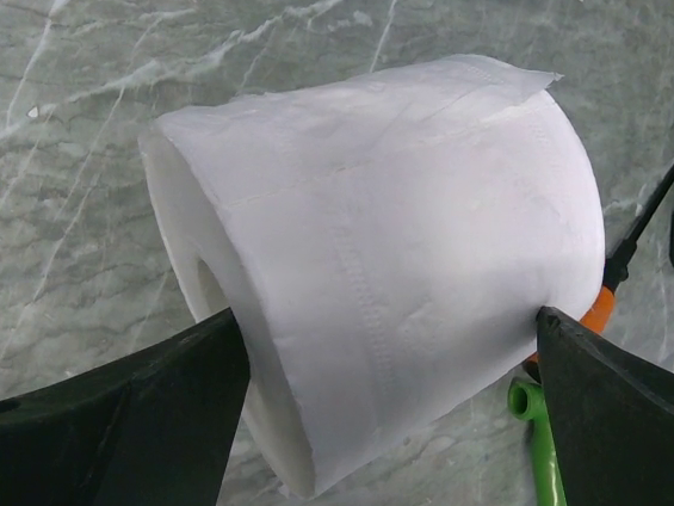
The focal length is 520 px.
> Which one is closer up, pixel <20, 468> or pixel <465, 440>?
pixel <20, 468>
> When you look at this picture and think about how far things are from the camera, which would you say is nearer, pixel <195, 377> or pixel <610, 475>?
pixel <610, 475>
> What distance is pixel <62, 161> from the camera at, in mm? No need to be exact. Just the number.
185
> So how far away from us is pixel <544, 183> in this picture, in mm? No need to be exact. Just the number.
136
> Please compute the straight-line distance between pixel <20, 468> and pixel <195, 377>. Measure in mm. No need to be exact. Just the number.
48
> Calculate the distance from pixel <610, 475> to pixel <580, 179>. Measure in mm. No need to be exact. Just the number.
85
> For this image, determine the depth of pixel <580, 179>. Measure in mm. No need to be exact. Just the number.
141
> How far apart, point to point, are pixel <465, 440> and pixel <62, 161>, in mm? No need to be exact. Just the number.
219
